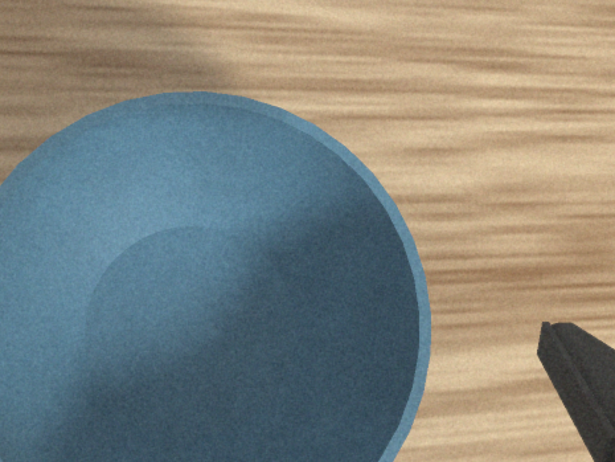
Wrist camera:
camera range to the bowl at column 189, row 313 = 200 mm.
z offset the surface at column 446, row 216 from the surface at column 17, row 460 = 72 mm.
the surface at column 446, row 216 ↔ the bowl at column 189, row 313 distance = 85 mm.
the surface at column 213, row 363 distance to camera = 198 mm.
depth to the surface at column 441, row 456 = 212 mm.
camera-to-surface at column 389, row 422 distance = 173 mm.
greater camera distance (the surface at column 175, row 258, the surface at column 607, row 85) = The surface at column 607, row 85.
